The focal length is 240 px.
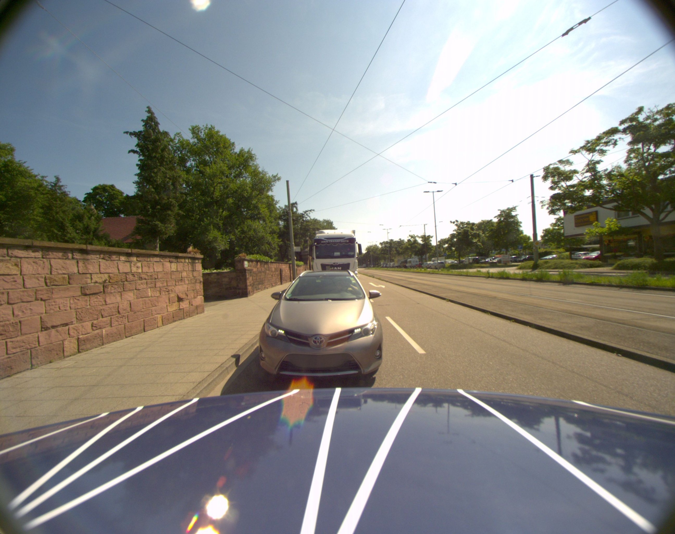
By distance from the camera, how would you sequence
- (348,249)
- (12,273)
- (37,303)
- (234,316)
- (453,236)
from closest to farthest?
(12,273) < (37,303) < (234,316) < (348,249) < (453,236)

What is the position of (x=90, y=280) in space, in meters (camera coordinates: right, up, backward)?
(-4.70, -0.21, -4.48)

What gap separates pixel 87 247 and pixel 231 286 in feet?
54.1

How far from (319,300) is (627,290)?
1225 centimetres

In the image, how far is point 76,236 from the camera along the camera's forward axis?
18.4 metres

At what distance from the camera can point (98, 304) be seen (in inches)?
182

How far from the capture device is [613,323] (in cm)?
551

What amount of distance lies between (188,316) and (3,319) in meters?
4.04

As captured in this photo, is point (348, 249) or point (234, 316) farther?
point (348, 249)

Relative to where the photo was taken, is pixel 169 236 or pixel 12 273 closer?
pixel 12 273

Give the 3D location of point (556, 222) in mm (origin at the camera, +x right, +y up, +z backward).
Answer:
(45335, 9882, -49407)

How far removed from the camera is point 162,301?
6.28m

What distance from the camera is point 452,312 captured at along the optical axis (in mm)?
8045

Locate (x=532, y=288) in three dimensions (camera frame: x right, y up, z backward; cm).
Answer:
(973, -93, -1191)

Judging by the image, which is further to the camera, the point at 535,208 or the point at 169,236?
the point at 535,208

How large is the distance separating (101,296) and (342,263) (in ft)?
30.9

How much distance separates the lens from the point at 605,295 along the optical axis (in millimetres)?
9002

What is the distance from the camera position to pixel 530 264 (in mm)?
26536

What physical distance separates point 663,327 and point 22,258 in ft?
38.7

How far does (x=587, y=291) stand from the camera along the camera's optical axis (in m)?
10.1

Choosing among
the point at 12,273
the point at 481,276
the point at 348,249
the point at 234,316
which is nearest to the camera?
the point at 12,273

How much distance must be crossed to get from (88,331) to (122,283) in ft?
3.64

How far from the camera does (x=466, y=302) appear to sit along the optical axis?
30.8ft
